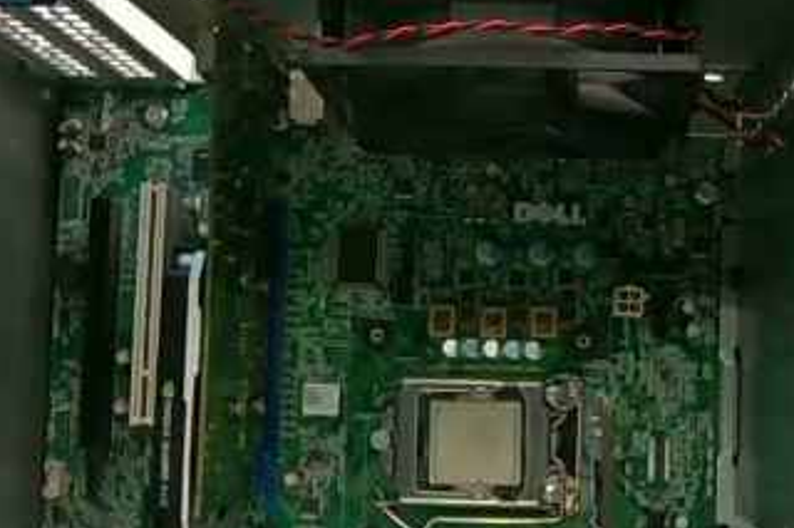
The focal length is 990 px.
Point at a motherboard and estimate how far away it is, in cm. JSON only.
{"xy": [356, 378], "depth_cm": 35.7}
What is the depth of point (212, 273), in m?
0.289
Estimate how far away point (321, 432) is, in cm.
35.6
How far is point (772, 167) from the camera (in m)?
0.318
